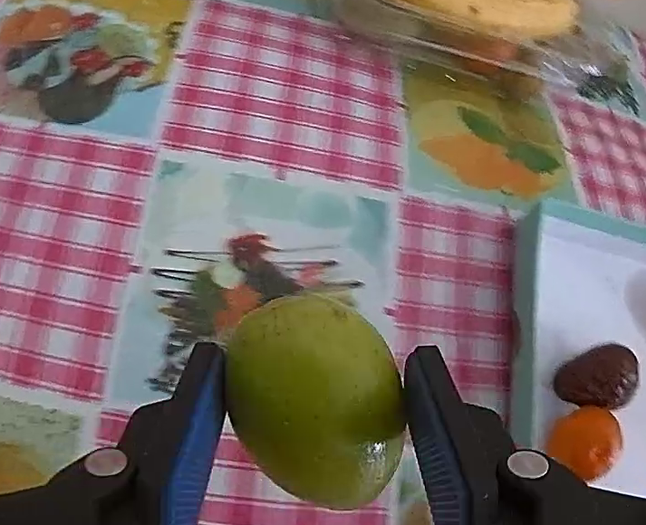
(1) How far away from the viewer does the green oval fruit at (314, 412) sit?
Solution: 10.5 cm
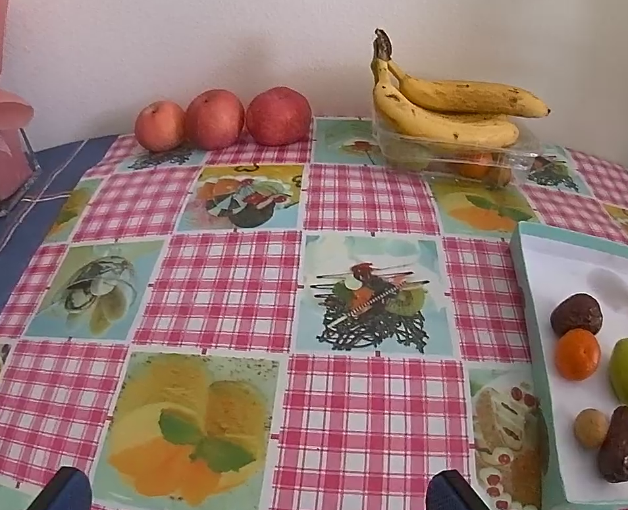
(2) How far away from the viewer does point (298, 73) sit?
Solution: 50.5 cm
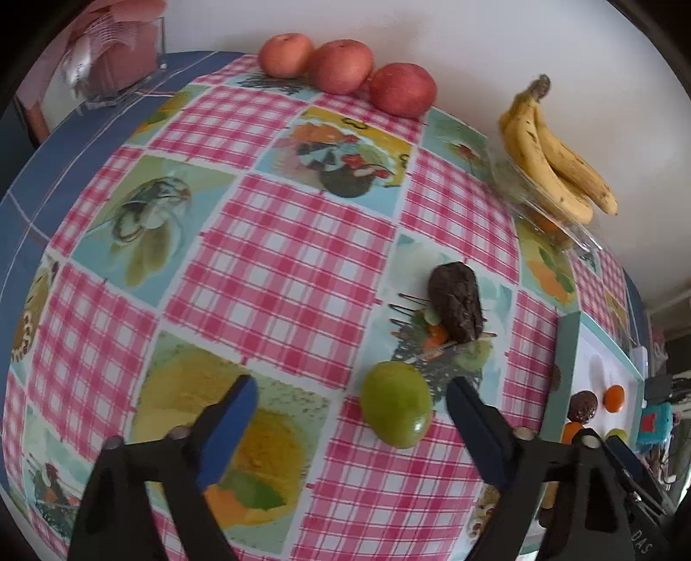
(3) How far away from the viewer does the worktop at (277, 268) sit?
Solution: 16.0 cm
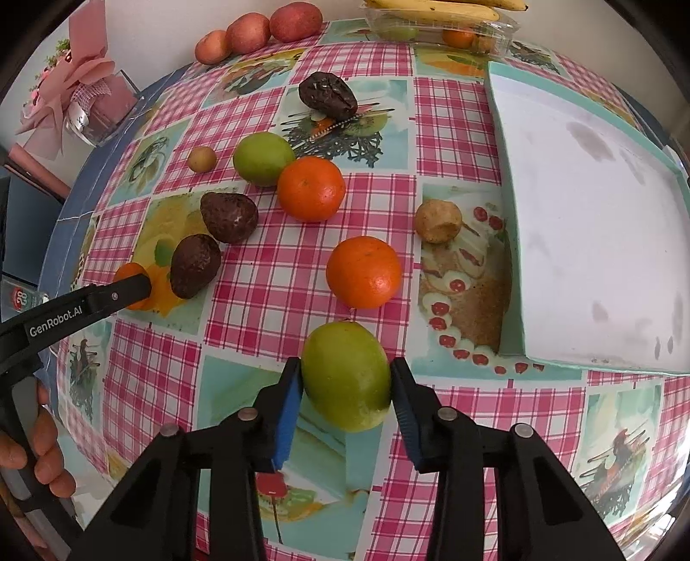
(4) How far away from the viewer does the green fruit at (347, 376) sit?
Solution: 9.6 cm
